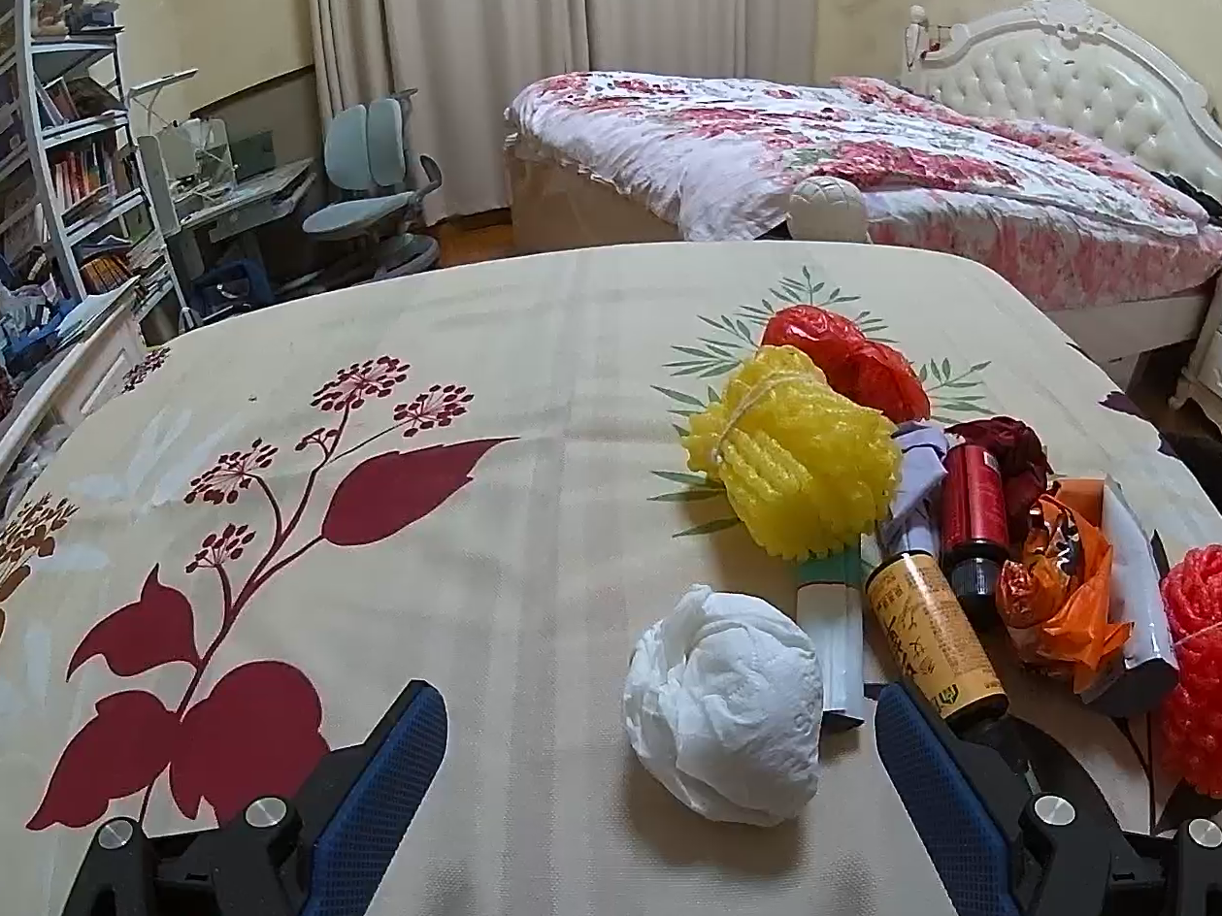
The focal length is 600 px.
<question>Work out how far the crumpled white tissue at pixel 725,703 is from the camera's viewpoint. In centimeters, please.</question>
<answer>12.0 cm</answer>
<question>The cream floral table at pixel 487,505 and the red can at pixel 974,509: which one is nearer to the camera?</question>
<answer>The red can</answer>
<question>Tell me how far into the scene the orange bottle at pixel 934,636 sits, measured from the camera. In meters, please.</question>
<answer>0.144 m</answer>
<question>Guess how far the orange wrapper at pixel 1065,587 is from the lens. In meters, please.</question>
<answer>0.137 m</answer>
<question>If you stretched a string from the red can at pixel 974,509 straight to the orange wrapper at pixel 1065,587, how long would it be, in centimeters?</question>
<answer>4.6 cm</answer>
